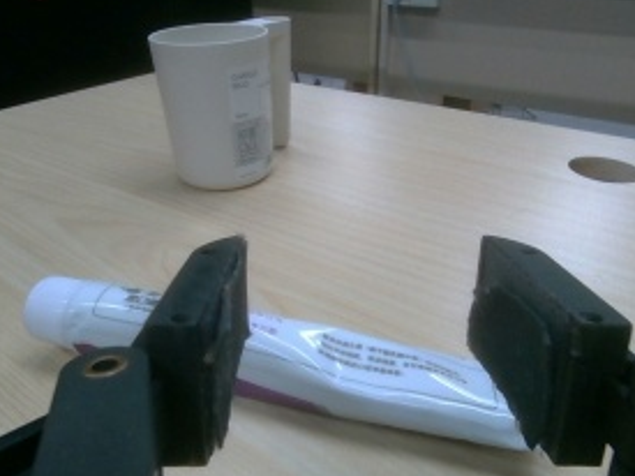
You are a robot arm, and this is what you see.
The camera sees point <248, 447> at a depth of 17.1 cm.
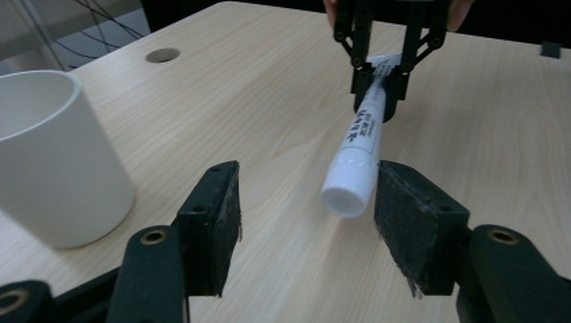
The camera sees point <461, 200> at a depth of 22.0 cm.
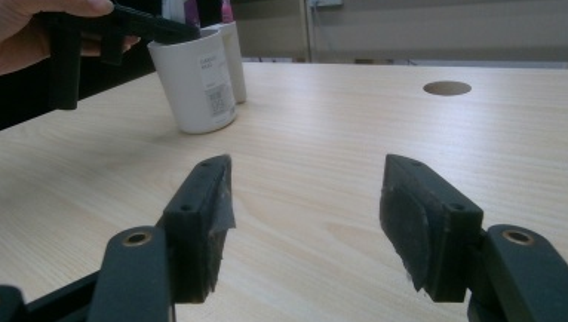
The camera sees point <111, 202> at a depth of 26.1 cm.
